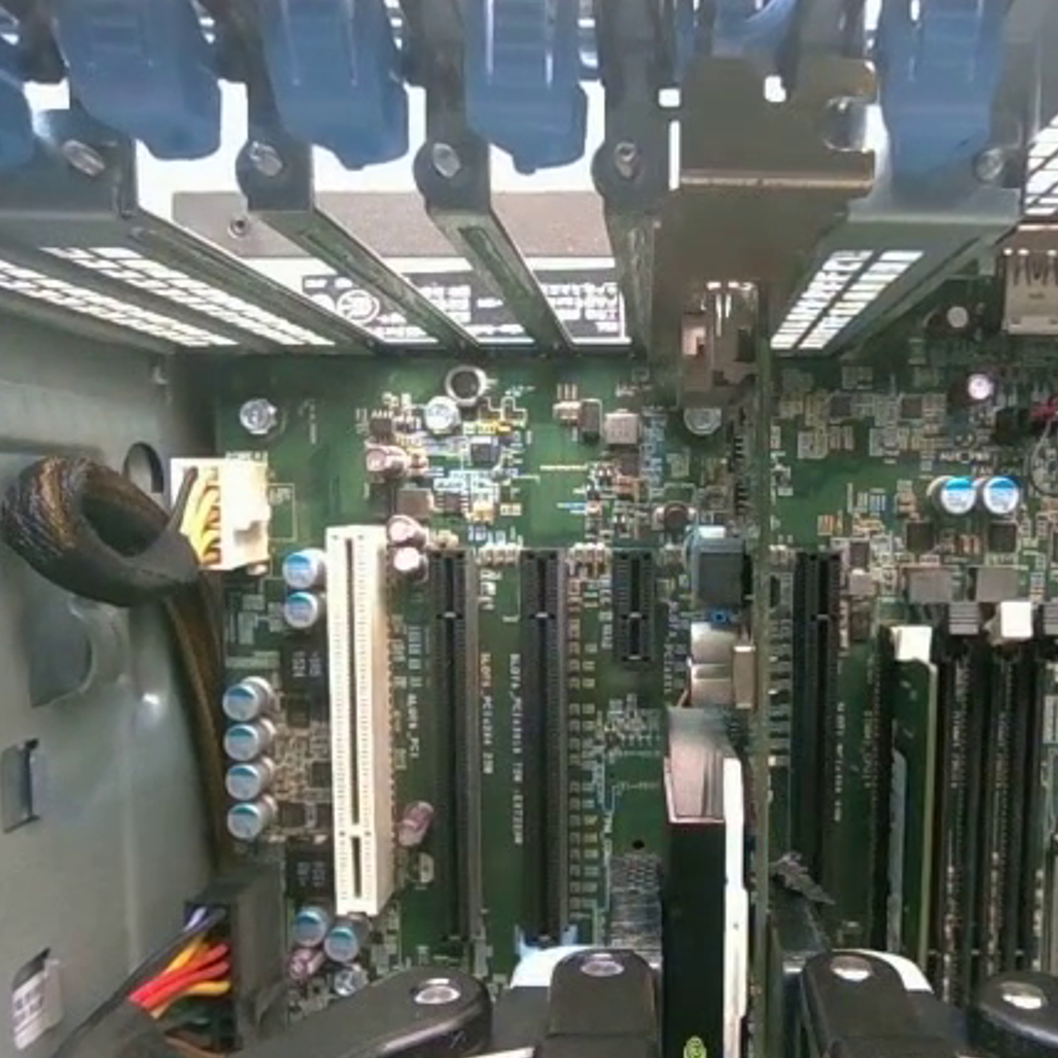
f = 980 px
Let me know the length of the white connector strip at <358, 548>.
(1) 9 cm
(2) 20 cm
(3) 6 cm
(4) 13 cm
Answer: (1) 9 cm
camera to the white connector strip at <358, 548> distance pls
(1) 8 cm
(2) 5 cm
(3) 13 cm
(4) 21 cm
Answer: (4) 21 cm
